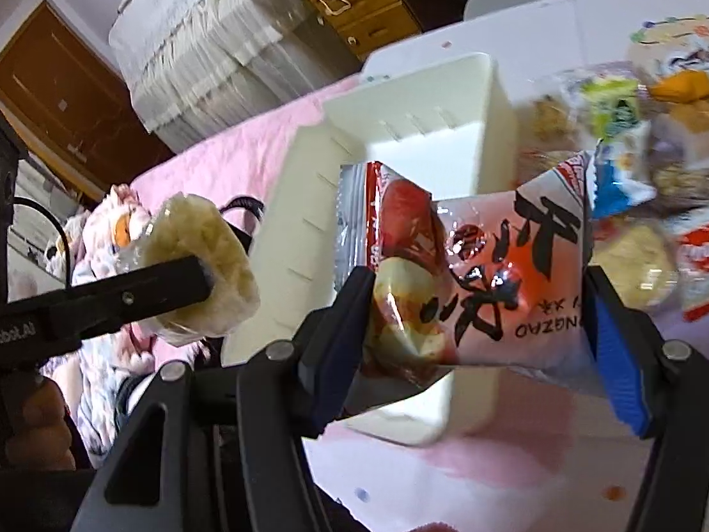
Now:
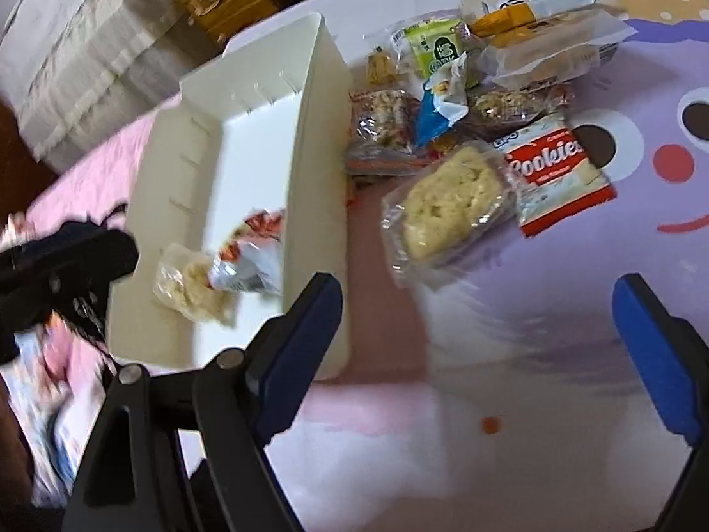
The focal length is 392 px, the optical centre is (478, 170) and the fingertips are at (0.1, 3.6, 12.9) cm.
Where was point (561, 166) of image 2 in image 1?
out of view
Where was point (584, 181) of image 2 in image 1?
out of view
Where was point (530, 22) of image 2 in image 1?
out of view
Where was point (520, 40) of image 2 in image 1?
out of view
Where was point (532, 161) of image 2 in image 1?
[704, 246]
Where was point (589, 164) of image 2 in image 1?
out of view
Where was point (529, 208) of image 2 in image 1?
[696, 295]
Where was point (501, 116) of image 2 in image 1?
[680, 196]
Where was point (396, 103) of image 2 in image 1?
[576, 171]
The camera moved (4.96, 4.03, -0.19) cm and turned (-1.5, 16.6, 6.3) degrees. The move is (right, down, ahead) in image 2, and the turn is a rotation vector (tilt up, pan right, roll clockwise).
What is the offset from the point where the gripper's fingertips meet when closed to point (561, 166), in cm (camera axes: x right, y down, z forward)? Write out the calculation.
Match in image 1: out of view, so can't triangulate
Depth by eye ~ 27.7 cm
Right of the camera = (x - centre x) * depth / focal length = (561 - 478) * 27.7 / 392 = 5.9 cm
Down from the camera = (y - centre y) * depth / focal length = (166 - 170) * 27.7 / 392 = -0.3 cm
Offset = (right, down, depth) - fingertips = (5.9, -0.3, 27.7) - (0.1, 3.6, 12.9) = (5.8, -3.9, 14.8) cm
Would the fingertips close on that exact spot? no
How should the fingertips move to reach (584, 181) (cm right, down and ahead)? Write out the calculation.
Match in image 1: out of view, so can't triangulate
Depth by eye ~ 26.8 cm
Right of the camera ~ 7.5 cm
Down from the camera ~ 0.8 cm
Offset = (right, down, depth) - fingertips = (7.5, 0.8, 26.8) - (0.1, 3.6, 12.9) = (7.4, -2.8, 13.9) cm
Would the fingertips close on that exact spot? no
